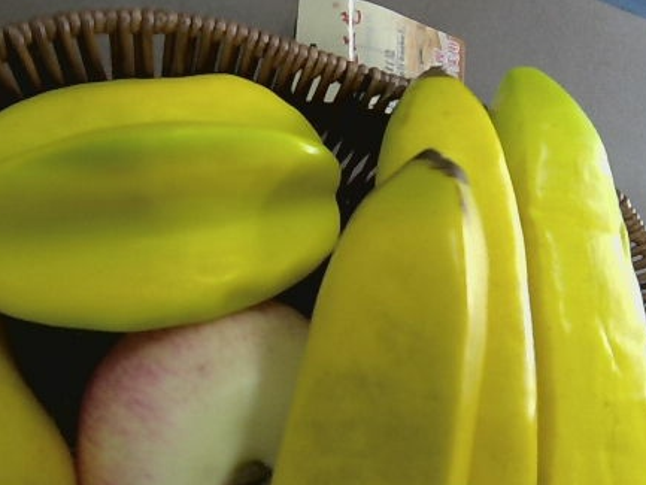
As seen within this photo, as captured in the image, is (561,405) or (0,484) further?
(561,405)

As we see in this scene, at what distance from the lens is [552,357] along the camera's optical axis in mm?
173

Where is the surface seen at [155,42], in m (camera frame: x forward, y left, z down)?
(0.190, 0.047, -0.056)

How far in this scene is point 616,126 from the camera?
0.308 meters

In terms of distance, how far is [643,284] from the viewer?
10.16 inches

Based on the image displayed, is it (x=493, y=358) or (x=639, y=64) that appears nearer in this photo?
(x=493, y=358)

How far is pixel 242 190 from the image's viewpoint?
16.7 cm

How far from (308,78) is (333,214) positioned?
4.4 cm

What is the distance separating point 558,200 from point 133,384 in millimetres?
118

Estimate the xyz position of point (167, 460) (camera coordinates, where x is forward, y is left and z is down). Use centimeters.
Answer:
(15.4, 3.4, 4.8)

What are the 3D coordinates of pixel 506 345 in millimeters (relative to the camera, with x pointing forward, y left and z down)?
(156, -41, 23)

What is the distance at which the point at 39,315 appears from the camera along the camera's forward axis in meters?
0.156

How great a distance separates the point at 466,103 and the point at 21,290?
12.1 centimetres

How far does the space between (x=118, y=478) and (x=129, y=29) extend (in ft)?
0.370

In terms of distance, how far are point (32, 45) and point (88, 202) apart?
0.051m

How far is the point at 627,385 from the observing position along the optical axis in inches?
6.91

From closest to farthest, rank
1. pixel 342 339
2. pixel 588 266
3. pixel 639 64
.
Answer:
pixel 342 339 → pixel 588 266 → pixel 639 64

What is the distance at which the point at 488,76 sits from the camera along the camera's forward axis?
0.280m

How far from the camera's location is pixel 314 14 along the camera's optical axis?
0.246 m

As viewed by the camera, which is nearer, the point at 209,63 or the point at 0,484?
the point at 0,484

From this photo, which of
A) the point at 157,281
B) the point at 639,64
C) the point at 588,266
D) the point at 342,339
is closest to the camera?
the point at 342,339

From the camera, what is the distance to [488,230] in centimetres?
16.3

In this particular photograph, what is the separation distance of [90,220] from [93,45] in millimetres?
55
